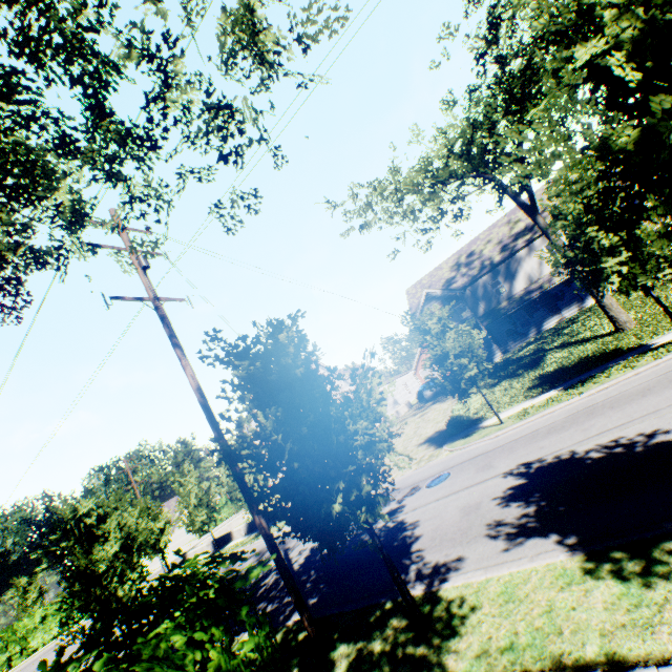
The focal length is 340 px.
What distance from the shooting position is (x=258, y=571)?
3342 millimetres

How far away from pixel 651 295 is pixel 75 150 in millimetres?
16977

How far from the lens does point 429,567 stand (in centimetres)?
766

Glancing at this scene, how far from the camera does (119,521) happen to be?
12906 millimetres

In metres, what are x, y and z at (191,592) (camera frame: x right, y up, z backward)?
(-1.33, -2.36, -3.09)

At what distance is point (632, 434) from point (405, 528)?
21.6 feet

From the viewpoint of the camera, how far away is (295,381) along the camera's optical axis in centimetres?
649

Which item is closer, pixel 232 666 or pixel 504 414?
pixel 232 666

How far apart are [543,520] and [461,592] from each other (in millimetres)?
2327

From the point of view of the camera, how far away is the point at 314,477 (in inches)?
221

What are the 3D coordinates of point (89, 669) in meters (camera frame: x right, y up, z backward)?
(-2.25, -3.05, -3.07)

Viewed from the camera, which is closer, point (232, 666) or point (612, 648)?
point (232, 666)

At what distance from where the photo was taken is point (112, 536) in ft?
40.1

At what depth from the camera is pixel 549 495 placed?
301 inches

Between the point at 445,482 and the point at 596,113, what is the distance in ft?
38.8

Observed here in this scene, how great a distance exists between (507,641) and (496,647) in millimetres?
182

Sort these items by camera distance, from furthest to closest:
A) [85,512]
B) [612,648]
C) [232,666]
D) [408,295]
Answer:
[408,295]
[85,512]
[612,648]
[232,666]

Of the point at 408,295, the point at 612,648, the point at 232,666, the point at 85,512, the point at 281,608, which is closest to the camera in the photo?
the point at 232,666

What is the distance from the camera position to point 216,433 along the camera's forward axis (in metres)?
7.98

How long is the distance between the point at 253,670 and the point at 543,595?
4206 mm

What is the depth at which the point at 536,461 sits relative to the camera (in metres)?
9.67

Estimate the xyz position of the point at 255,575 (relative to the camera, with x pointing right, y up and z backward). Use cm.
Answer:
(-79, -236, -330)

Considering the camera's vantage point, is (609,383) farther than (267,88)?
Yes
